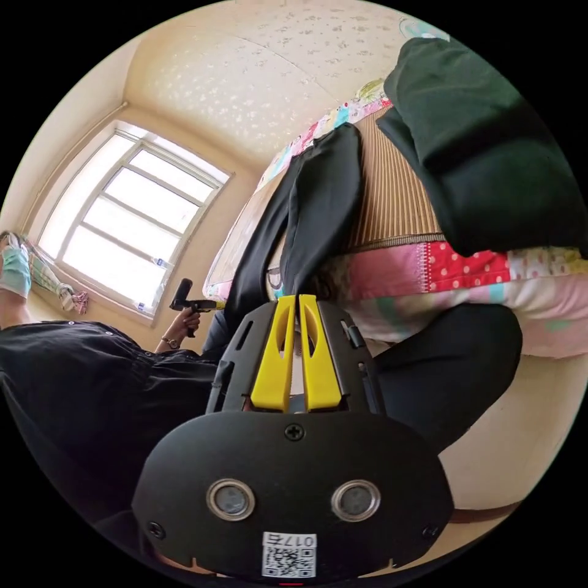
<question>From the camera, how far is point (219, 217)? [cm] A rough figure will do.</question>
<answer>161 cm.</answer>
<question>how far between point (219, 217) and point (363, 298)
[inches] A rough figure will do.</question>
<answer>73 in.</answer>
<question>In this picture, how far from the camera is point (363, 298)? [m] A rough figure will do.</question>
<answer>0.25 m.</answer>
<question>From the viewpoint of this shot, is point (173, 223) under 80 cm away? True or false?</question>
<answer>False.</answer>
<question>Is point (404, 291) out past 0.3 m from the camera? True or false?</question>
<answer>False.</answer>
